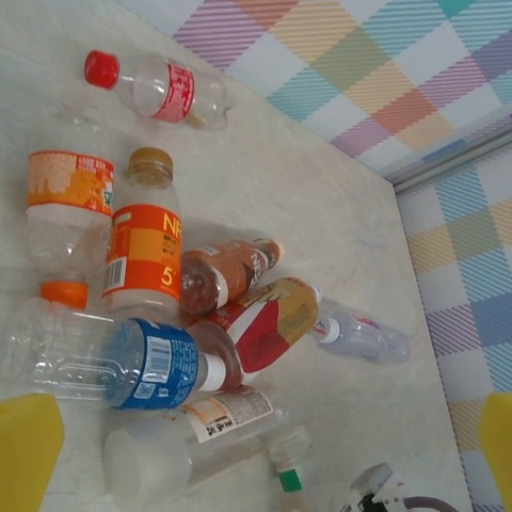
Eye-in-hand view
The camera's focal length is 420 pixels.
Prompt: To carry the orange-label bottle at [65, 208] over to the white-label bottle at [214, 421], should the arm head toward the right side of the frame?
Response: Yes.

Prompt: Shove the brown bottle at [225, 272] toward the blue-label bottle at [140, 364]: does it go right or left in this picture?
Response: Left.

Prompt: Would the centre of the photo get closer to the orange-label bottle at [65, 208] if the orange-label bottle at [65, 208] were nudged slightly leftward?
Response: No.

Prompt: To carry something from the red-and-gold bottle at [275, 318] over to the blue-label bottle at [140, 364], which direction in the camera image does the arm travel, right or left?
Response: Left.

